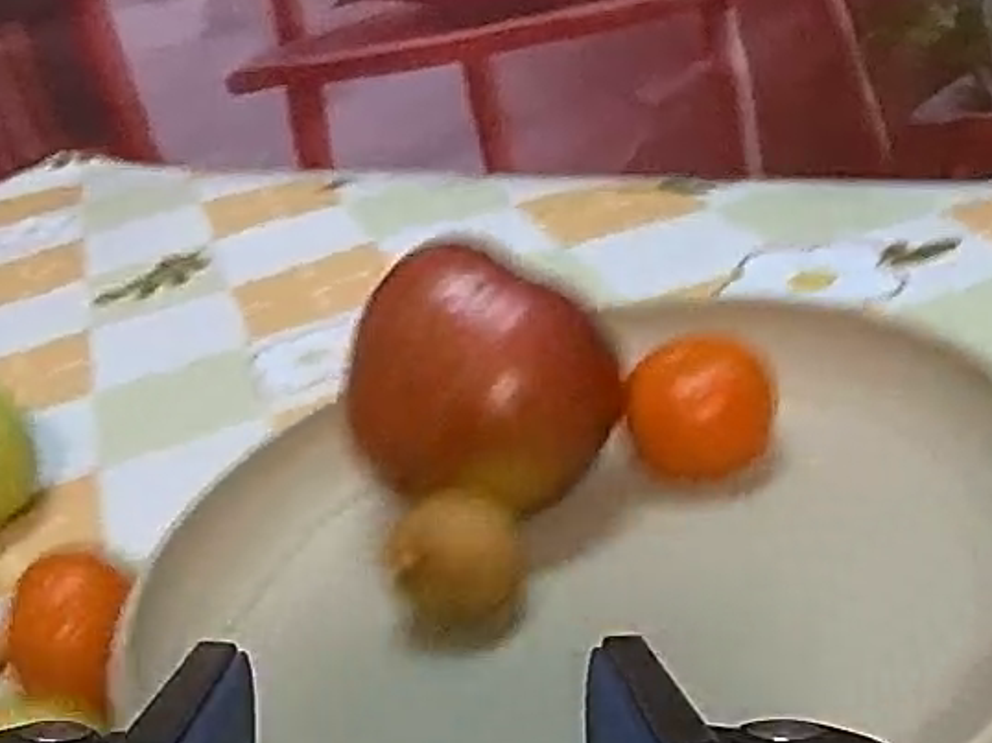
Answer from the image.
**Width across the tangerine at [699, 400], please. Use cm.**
3.4 centimetres

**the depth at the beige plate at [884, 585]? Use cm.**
26.4 centimetres

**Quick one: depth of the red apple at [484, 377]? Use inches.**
11.5 inches

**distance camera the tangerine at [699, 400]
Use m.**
0.305 metres

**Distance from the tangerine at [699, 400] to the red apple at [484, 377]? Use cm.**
5.1 centimetres

